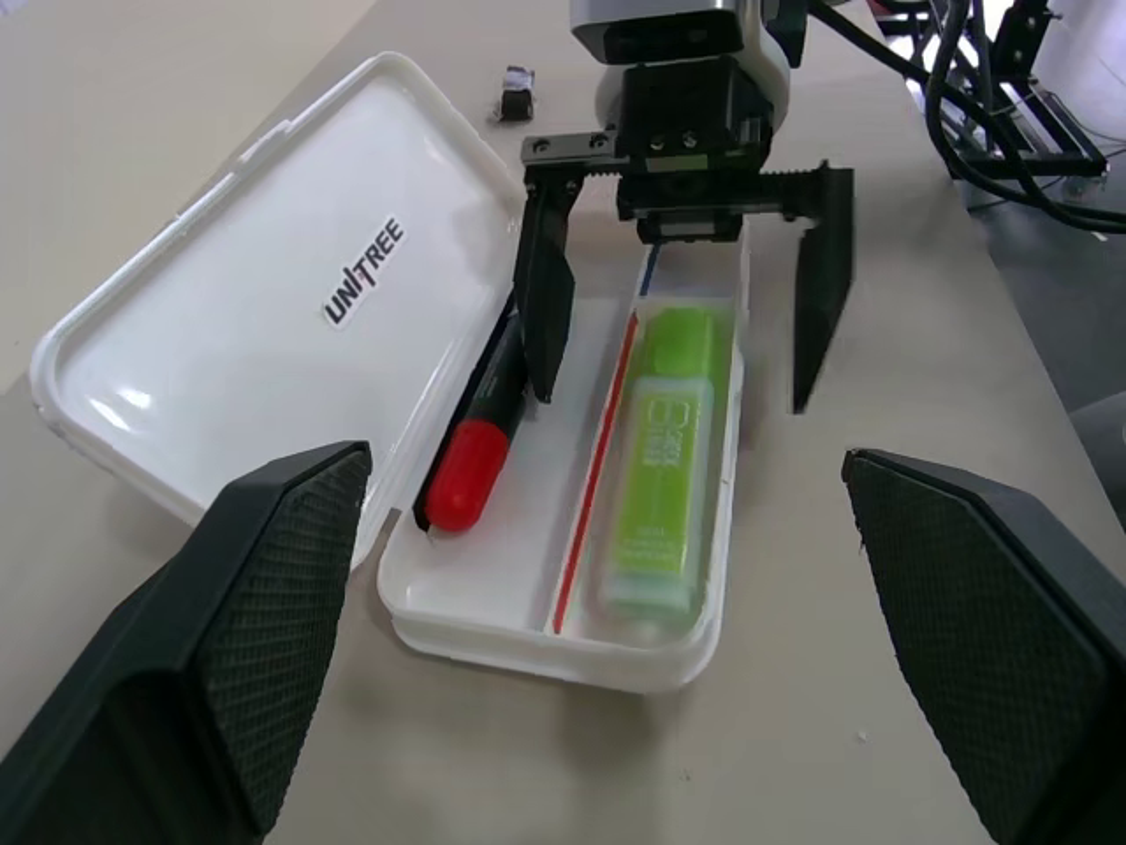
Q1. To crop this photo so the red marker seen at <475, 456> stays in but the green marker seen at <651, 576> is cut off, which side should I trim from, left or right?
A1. right

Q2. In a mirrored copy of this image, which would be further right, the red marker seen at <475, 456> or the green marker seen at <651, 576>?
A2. the red marker

